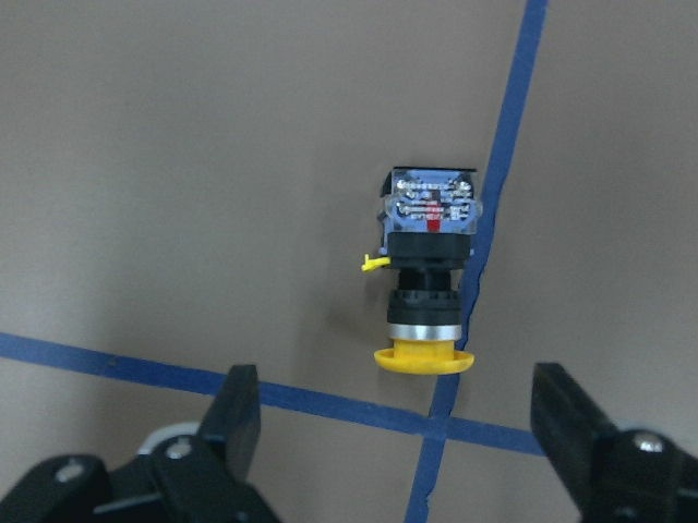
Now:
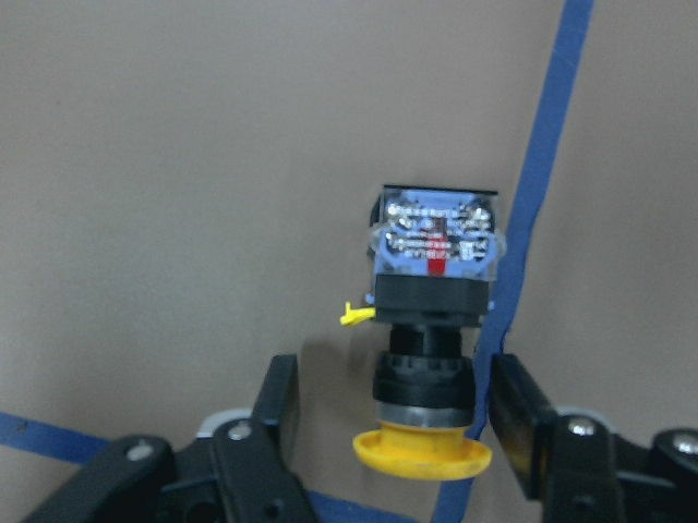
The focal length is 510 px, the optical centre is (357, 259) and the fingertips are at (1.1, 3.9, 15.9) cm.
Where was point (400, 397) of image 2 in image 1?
[409, 320]
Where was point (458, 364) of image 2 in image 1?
[450, 294]
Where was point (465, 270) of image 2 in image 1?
[453, 227]
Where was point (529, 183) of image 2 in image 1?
[497, 159]
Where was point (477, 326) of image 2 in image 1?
[461, 267]
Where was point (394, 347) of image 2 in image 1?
[401, 284]
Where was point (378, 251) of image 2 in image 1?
[391, 215]
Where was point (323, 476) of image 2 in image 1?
[348, 384]
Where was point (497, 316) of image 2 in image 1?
[475, 260]
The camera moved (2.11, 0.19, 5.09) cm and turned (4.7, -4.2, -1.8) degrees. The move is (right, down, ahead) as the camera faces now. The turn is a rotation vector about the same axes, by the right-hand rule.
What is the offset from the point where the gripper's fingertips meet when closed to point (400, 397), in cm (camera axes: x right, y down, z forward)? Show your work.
Same point in image 1: (409, 320)
Lens distortion: small
Corrected for the turn = (409, 320) rotated by (-4.7, 4.2, 1.8) degrees = (445, 366)
Parallax in x = 445 - 400 = 45 px
Pixels from centre = 445 - 357 = 88 px
Depth = (focal length × move right - pixels from centre × move ahead) / parallax = (510 × 2.11 - 88 × 5.09) / 45 = (1076.1 - 447.92) / 45 = 628.18 / 45 = 14.0 cm
Right of the camera = (x - centre x) × depth / focal length = (400 - 357) × 14.0 / 510 = 1.2 cm
Down from the camera = (y - centre y) × depth / focal length = (397 - 259) × 14.0 / 510 = 3.8 cm
Offset = (right, down, depth) - fingertips = (1.2, 3.8, 14.0) - (1.1, 3.9, 15.9) = (0.1, -0.1, -1.9) cm
Between the fingers? yes
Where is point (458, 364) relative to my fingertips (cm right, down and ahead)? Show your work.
Same point in image 1: (450, 294)
Lens distortion: small
Corrected for the turn = (450, 294) rotated by (-4.7, 4.2, 1.8) degrees = (488, 341)
Parallax in x = 488 - 458 = 30 px
Pixels from centre = 488 - 357 = 131 px
Depth = (focal length × move right - pixels from centre × move ahead) / parallax = (510 × 2.11 - 131 × 5.09) / 30 = (1076.1 - 666.79) / 30 = 409.31 / 30 = 13.6 cm
Right of the camera = (x - centre x) × depth / focal length = (458 - 357) × 13.6 / 510 = 2.7 cm
Down from the camera = (y - centre y) × depth / focal length = (364 - 259) × 13.6 / 510 = 2.8 cm
Offset = (right, down, depth) - fingertips = (2.7, 2.8, 13.6) - (1.1, 3.9, 15.9) = (1.6, -1.1, -2.3) cm
Between the fingers? maybe
